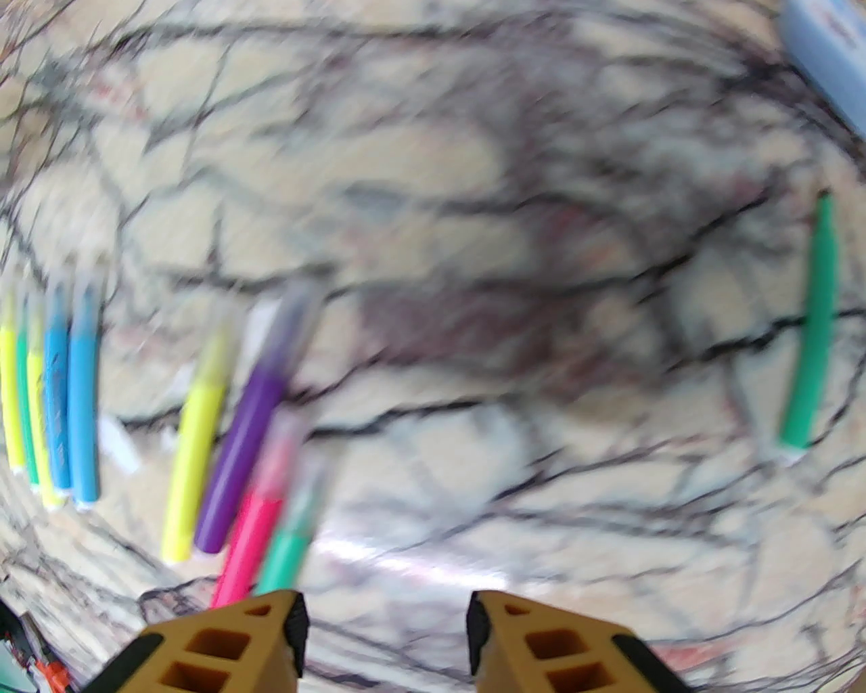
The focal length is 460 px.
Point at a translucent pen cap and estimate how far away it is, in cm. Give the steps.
Location: (295, 319)
Opposite edges: (273, 373), (312, 279)
Size in pixels = √((312 − 273)² + (373 − 279)²) = 102 px
Physical size ≈ 3.9 cm
Distance from the camera = focal length × physical size ÷ size in pixels = 460 × 3.9 ÷ 102 = 17.6 cm
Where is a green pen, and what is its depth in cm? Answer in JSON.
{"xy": [295, 530], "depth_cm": 17.2}
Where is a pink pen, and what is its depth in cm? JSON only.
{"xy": [272, 480], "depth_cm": 16.7}
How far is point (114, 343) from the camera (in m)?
0.20
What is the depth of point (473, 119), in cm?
15.4
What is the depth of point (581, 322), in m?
0.15
